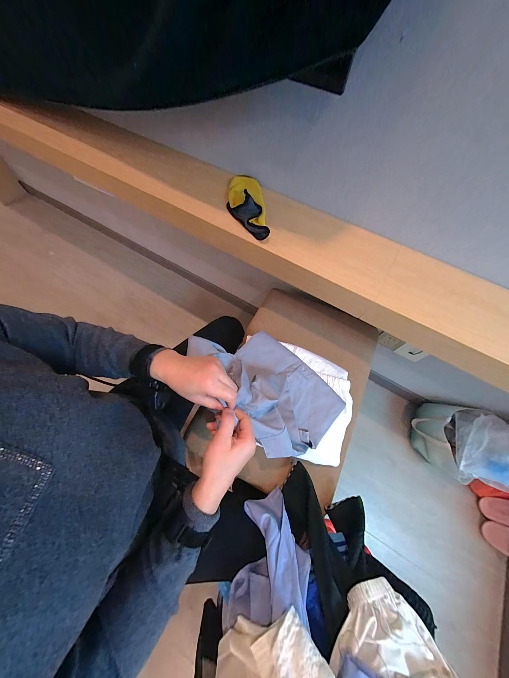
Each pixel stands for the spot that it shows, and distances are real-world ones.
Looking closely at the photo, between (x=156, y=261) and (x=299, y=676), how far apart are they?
55.87 inches

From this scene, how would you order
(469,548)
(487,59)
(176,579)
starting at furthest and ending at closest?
(469,548) > (487,59) > (176,579)

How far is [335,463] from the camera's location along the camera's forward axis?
529mm

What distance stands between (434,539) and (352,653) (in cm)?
77.4

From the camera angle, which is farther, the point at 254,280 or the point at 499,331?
the point at 254,280

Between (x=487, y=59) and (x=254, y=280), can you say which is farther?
(x=254, y=280)

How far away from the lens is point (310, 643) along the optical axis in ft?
1.013

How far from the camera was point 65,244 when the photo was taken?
122.7 cm

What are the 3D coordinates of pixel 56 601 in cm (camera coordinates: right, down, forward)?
(-14.2, 18.9, 15.9)

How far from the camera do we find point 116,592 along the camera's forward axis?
26.7cm

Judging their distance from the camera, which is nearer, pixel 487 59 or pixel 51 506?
pixel 51 506

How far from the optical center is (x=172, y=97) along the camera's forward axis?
39.0 centimetres

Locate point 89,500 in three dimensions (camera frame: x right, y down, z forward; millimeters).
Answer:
(-152, 148, 203)

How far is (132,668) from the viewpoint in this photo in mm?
237

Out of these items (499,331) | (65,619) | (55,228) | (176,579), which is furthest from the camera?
(55,228)

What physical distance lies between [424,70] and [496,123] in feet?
0.463

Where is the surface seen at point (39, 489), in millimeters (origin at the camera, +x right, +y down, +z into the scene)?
(-167, 117, 172)

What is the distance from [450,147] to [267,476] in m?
0.766

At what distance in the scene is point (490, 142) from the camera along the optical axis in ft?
1.193

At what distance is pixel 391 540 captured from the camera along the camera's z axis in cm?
82.0

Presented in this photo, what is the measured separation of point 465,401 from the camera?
2.733 ft

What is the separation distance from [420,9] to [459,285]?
45.4 centimetres

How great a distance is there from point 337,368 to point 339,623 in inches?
17.69
